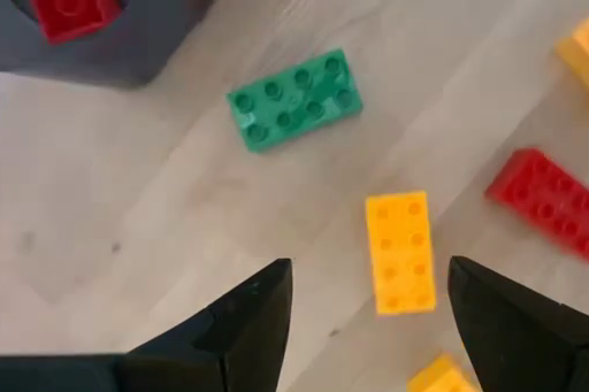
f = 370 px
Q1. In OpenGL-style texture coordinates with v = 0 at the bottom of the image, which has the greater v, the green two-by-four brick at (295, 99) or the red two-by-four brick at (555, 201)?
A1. the green two-by-four brick

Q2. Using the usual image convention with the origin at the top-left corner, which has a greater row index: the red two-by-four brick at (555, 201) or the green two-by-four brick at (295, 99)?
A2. the red two-by-four brick

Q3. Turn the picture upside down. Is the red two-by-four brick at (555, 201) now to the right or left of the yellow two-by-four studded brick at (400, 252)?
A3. left

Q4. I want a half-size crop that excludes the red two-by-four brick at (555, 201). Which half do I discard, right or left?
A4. right

